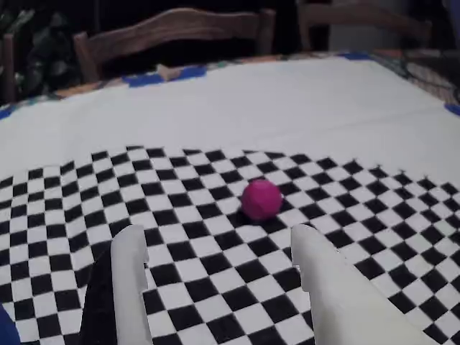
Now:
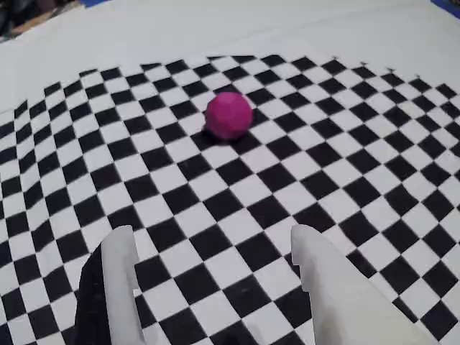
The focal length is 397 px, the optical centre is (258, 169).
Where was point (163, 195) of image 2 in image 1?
[200, 258]
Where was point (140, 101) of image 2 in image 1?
[182, 181]
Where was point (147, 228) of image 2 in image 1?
[185, 283]
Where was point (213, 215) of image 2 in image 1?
[243, 278]
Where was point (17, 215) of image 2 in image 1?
[61, 255]
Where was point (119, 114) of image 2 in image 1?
[164, 189]
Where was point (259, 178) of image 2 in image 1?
[284, 253]
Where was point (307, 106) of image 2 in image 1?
[327, 199]
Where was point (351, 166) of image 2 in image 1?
[361, 248]
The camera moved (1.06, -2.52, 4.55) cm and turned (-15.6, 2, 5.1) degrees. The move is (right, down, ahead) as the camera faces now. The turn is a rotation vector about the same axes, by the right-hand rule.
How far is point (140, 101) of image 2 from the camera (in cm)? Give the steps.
Match in image 1: (182, 181)
Lens distortion: too large to triangulate
Estimated depth ≈ 31.3 cm
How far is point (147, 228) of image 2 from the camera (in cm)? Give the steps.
Match in image 1: (185, 283)
Lens distortion: too large to triangulate
Estimated depth ≈ 23.2 cm
